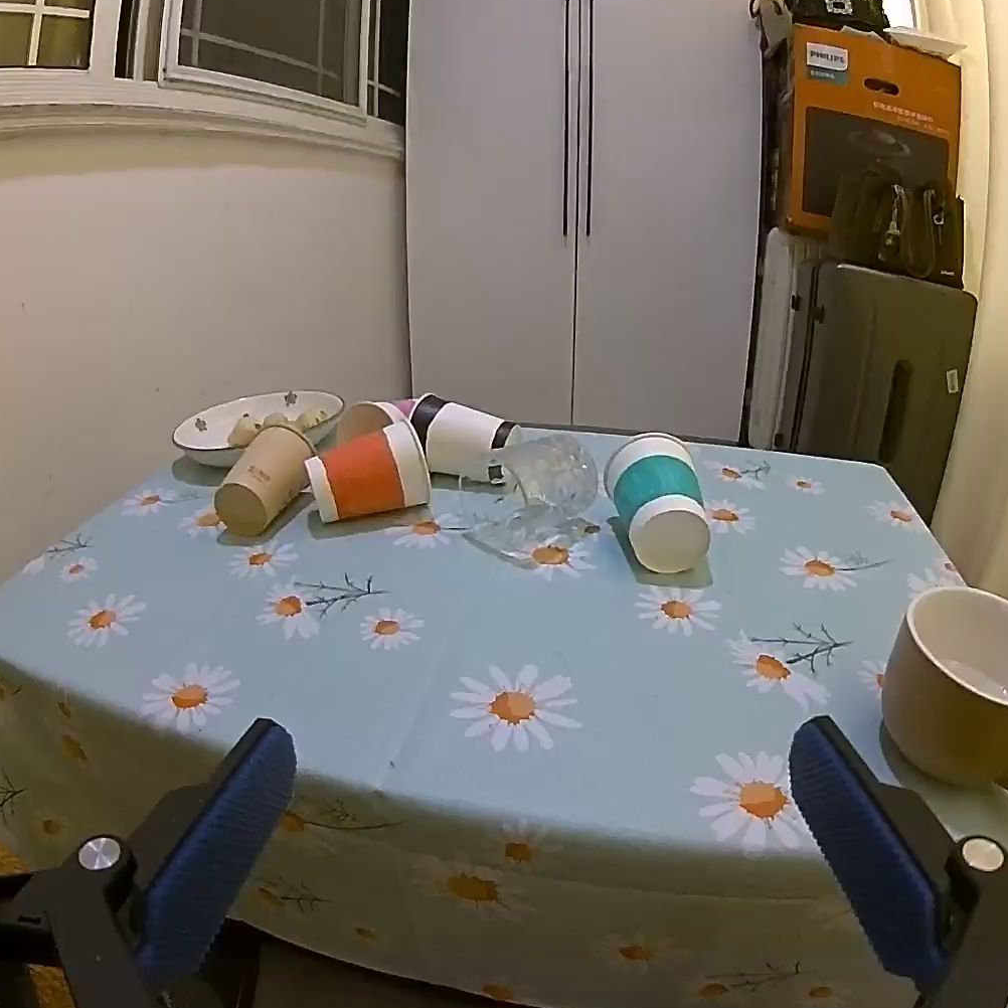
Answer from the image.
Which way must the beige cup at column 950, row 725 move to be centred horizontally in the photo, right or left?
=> left
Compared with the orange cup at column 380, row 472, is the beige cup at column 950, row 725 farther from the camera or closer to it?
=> closer
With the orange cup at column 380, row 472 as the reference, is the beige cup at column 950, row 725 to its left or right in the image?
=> right
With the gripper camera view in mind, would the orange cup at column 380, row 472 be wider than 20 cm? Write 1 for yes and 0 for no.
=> 0
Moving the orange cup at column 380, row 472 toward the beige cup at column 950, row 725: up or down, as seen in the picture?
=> down
